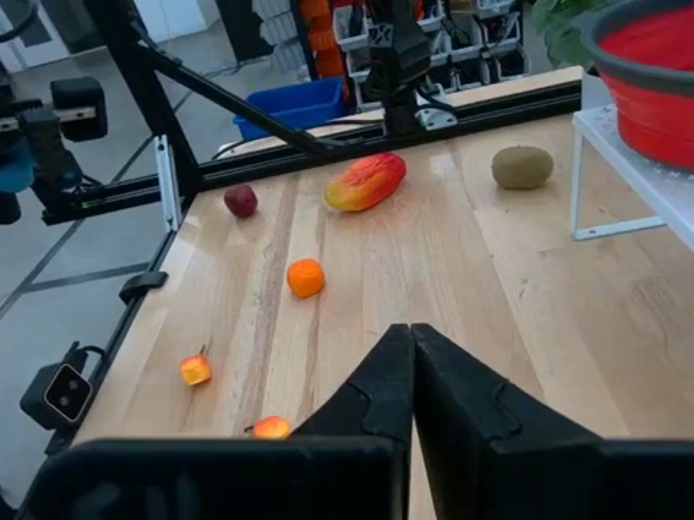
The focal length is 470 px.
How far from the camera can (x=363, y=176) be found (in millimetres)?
607

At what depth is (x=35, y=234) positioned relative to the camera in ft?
9.41

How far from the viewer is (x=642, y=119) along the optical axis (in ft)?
0.96

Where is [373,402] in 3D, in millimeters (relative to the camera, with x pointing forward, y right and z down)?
(67, 4, 21)

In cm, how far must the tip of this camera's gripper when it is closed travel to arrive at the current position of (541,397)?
29.2

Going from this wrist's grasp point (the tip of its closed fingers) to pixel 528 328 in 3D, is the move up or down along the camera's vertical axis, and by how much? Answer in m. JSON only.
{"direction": "down", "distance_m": 0.041}

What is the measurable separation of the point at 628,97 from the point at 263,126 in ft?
1.76

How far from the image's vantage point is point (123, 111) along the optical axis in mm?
4033

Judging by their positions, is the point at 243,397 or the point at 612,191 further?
the point at 612,191

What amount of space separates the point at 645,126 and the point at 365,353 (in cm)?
28.3

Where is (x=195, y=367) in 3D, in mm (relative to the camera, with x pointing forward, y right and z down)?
(439, -141, 101)

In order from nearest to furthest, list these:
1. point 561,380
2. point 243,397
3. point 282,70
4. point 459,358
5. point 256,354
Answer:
point 459,358
point 561,380
point 243,397
point 256,354
point 282,70

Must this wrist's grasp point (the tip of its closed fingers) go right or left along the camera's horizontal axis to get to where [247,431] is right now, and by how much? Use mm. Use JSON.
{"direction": "left", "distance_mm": 97}

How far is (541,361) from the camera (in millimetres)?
377

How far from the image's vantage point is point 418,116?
0.73 metres

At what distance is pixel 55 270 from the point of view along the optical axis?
2454mm

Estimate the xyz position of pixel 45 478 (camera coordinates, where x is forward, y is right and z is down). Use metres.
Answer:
(0.036, -0.023, 0.017)

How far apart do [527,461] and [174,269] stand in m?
0.63

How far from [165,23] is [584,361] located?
5.67 m

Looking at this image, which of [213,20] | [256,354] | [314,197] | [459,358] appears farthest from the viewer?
[213,20]

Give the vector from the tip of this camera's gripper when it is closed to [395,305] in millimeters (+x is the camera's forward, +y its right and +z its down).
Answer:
(361, 35, 27)

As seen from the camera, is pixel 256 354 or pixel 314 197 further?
pixel 314 197

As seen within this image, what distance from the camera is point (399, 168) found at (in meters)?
0.63

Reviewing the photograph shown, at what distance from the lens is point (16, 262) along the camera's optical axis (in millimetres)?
2633

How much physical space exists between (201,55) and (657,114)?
516.2 cm

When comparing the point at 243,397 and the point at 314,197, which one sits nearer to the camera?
the point at 243,397

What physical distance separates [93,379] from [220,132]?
9.210 feet
